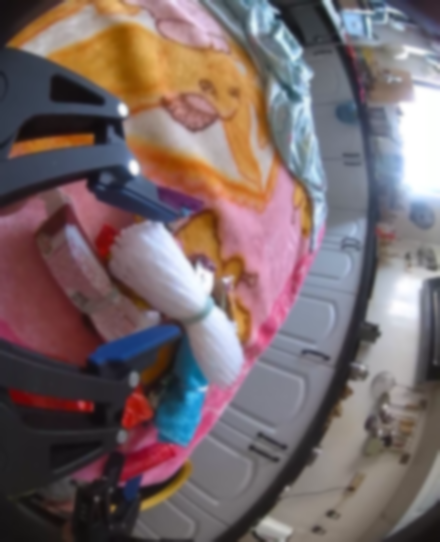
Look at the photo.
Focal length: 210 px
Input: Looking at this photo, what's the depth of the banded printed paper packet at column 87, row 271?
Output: 10.4 cm.
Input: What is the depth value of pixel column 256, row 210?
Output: 28.2 cm.
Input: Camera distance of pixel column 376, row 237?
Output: 118.8 cm.
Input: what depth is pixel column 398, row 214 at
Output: 147.3 cm.
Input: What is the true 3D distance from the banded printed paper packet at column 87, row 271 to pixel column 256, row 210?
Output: 23.4 cm.
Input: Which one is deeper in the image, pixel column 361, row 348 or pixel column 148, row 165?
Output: Pixel column 361, row 348.
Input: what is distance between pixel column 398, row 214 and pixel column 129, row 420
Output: 234.5 cm.
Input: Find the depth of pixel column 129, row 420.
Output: 10.2 cm.
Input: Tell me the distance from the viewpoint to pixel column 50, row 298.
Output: 10.7 cm.
